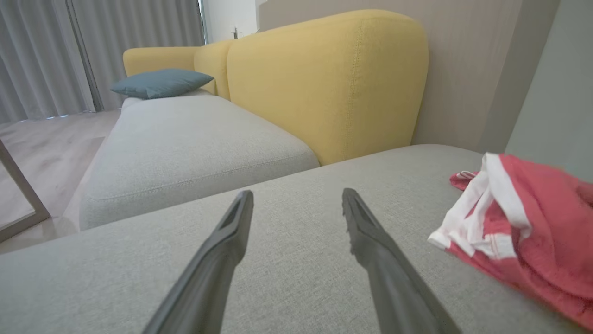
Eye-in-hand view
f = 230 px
Prompt: Give the depth of the garment at (523, 232) relative to the camera. Give it in cm. No need to be exact. Tell me briefly.
Response: Estimated at 19cm.

Prompt: Estimate depth: the blue cushion at (160, 82). Give it in cm. No need to be exact. Answer in a sentence.
Response: I'd estimate 135cm.

Prompt: camera to the yellow backrest at (324, 79) distance pls
Give it in cm. No need to be exact. Tell me briefly.
Response: Close to 60cm.

